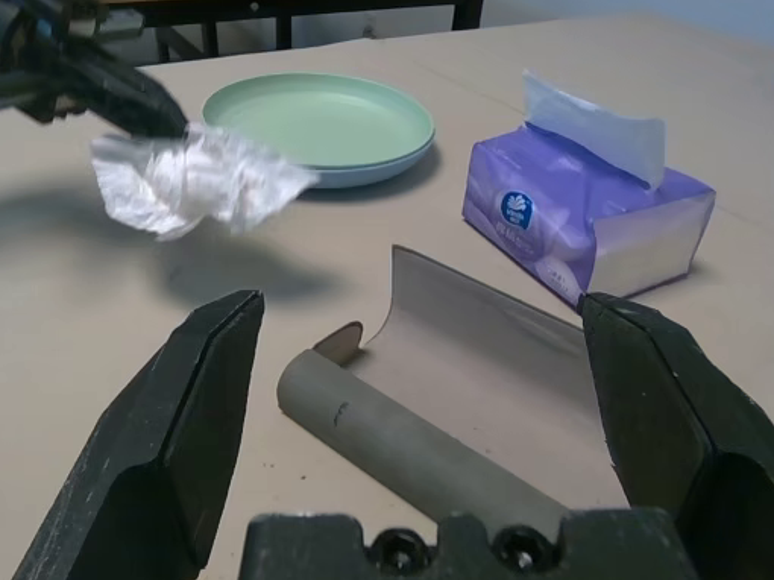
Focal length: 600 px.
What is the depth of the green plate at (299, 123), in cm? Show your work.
Physical size ≈ 18.4 cm
Opposite edges: (208, 123), (433, 123)
Apparent size = 433 − 208 = 225 px
Depth = focal length × physical size / apparent size = 600 × 18.4 / 225 = 49.1 cm
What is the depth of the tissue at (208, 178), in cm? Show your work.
Physical size ≈ 10.3 cm
Opposite edges: (100, 191), (307, 168)
Apparent size = √((307 − 100)² + (191 − 168)²) = 208 px
Depth = focal length × physical size / apparent size = 600 × 10.3 / 208 = 29.7 cm
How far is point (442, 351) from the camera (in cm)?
30.0
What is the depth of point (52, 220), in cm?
38.5
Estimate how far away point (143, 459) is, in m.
0.08
